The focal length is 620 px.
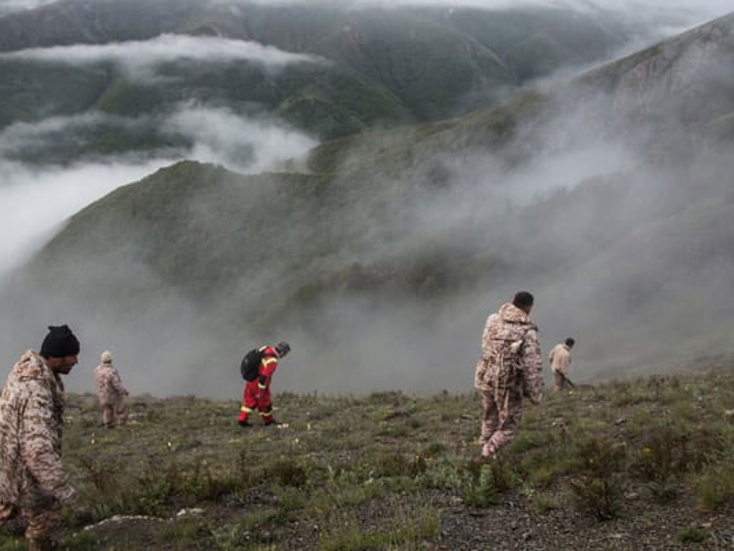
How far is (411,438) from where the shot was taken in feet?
40.3

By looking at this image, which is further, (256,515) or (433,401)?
(433,401)

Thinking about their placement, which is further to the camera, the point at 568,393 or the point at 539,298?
the point at 539,298

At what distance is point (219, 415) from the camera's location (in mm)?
17481

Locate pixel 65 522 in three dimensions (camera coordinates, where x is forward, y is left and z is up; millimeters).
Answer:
(7042, 3514, -2880)

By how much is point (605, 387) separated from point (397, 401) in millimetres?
5558

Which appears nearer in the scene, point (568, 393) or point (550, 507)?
point (550, 507)

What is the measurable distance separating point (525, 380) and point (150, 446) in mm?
8726

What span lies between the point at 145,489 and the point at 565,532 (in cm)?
478

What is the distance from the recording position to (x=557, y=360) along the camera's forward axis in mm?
18715

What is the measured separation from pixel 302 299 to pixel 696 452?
72705mm

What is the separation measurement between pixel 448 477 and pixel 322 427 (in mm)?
6725

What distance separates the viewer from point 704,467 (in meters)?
6.68

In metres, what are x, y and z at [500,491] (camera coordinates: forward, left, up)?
(6.92, -1.47, -2.38)

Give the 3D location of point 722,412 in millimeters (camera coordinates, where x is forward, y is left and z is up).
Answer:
(10866, -6040, -2336)

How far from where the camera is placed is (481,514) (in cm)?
634

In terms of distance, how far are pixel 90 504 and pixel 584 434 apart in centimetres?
730

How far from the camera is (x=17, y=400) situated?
549 cm

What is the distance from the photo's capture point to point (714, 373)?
1882cm

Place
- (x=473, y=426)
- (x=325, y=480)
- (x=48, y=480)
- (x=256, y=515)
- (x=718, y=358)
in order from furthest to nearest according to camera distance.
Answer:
(x=718, y=358) > (x=473, y=426) > (x=325, y=480) > (x=256, y=515) > (x=48, y=480)

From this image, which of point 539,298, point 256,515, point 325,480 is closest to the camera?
point 256,515

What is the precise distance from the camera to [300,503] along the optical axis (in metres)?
6.99

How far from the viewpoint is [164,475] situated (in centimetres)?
875
